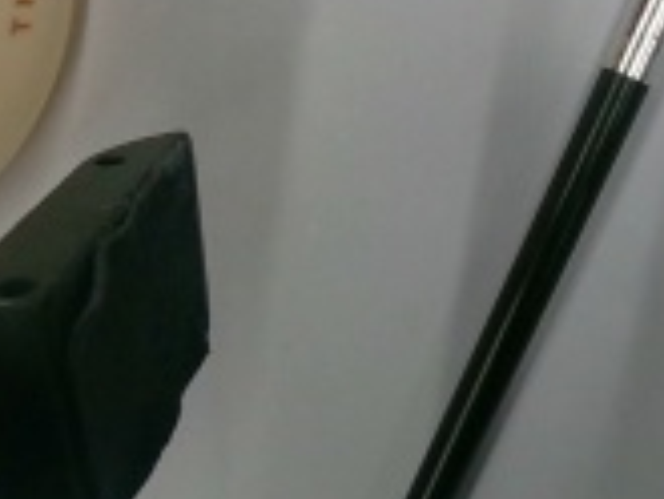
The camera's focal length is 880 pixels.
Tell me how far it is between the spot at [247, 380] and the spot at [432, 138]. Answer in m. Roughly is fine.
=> 0.06
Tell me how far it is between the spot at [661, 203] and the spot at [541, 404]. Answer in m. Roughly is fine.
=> 0.04
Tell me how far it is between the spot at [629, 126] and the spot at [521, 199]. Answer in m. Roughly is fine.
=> 0.02
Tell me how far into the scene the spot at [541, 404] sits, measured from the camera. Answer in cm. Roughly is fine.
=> 14
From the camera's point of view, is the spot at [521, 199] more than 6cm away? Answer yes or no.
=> yes
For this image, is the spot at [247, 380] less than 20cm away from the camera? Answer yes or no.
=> yes
